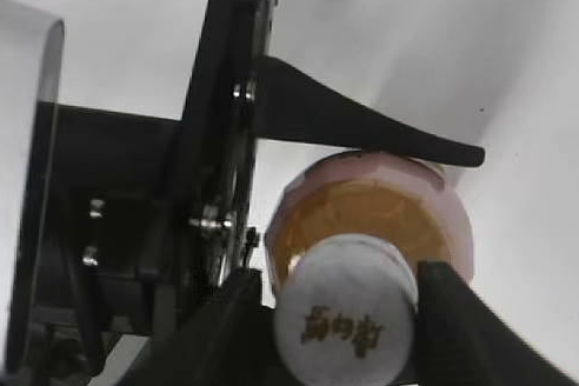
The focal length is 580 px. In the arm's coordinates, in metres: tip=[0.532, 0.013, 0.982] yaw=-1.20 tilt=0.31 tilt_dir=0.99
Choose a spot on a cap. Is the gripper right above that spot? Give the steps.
Cap: at (345, 328)
Where the gripper would land: (339, 309)
Offset right in the image ≈ 0.003 m
Offset up in the image ≈ 0.000 m
Image right, in the arm's axes = (cos(yaw), sin(yaw)) = (cos(-1.20), sin(-1.20)) = (0.362, -0.932)
Image up, in the arm's axes = (-sin(yaw), cos(yaw)) = (0.932, 0.362)
Move = offset right · image right + offset up · image up = 0.003 · (0.362, -0.932) + 0.000 · (0.932, 0.362) = (0.001, -0.003) m
New position = tip + move = (0.532, 0.013) + (0.001, -0.003) = (0.533, 0.010) m
Length of the move = √(0.001² + (-0.003)²) = 0.003 m
Lined up (within 0.02 m)? 0.003 < 0.02, so yes
